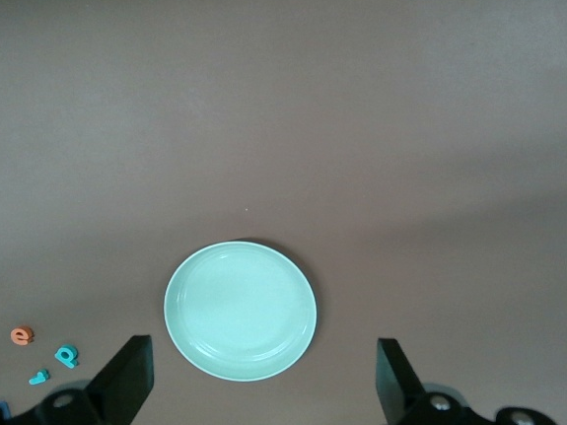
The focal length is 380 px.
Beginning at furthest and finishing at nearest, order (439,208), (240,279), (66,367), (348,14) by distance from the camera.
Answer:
(66,367) → (240,279) → (439,208) → (348,14)

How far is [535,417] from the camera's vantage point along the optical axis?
9.4 cm

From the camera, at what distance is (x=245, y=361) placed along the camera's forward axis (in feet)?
1.723

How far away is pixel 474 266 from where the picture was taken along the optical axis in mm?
483

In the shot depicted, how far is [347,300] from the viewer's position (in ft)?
1.661

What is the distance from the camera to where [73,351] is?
1.817 feet

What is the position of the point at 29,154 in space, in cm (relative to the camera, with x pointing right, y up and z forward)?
(-32.6, 7.5, 49.2)

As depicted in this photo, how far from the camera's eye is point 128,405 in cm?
12.9

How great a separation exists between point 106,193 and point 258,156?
0.206 m

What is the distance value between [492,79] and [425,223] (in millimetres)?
185

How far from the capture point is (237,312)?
517mm

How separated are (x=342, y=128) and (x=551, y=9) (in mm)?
264

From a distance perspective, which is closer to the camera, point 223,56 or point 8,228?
point 223,56

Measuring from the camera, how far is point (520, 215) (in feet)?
1.523

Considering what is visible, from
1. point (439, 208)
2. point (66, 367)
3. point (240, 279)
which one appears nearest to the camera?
point (439, 208)

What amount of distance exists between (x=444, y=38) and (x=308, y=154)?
203 mm

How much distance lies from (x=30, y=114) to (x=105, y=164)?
110mm

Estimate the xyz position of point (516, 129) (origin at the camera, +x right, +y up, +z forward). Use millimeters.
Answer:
(277, 99, 442)

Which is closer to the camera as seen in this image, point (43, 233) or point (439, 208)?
point (439, 208)

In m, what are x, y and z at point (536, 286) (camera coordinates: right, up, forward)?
(0.328, -0.096, 0.483)

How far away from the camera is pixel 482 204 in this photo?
1.524 ft

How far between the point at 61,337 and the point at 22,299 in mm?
76

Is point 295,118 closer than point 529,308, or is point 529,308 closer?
point 295,118
